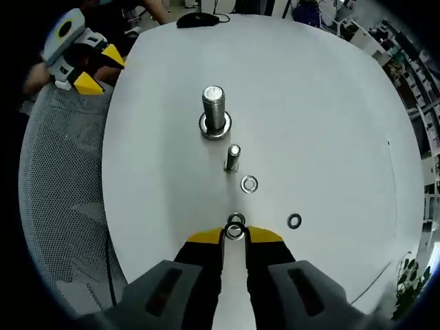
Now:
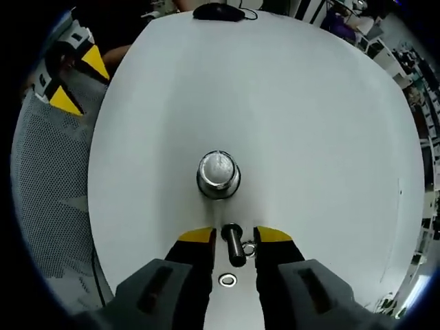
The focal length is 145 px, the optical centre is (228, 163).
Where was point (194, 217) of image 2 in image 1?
[199, 162]
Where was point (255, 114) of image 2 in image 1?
[236, 86]
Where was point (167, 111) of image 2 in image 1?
[170, 94]
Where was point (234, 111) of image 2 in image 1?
[220, 86]
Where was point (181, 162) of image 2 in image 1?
[185, 123]
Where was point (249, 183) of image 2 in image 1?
[239, 129]
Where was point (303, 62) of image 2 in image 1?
[270, 48]
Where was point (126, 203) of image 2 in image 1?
[141, 166]
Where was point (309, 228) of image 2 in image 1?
[299, 163]
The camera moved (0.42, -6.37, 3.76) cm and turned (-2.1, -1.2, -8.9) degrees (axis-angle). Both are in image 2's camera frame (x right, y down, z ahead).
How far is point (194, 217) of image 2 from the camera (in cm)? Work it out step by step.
Match in image 1: (199, 162)
Lens distortion: small
With the camera's turn undone = (199, 162) rotated by (2.1, 1.2, 8.9) degrees = (203, 152)
Disparity in y = 152 - 217 = -65 px
Pixels from centre = 152 - 163 = -11 px
Depth = (focal length × move down - pixels from centre × move ahead) / disparity = (145 × (-6.37) - (-11) × 3.76) / (-65) = (-923.65 - (-41.36)) / (-65) = -882.29 / (-65) = 13.6 cm
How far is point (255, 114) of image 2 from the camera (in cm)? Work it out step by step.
Match in image 1: (236, 86)
Lens distortion: too large to triangulate
Estimated depth ≈ 14.8 cm
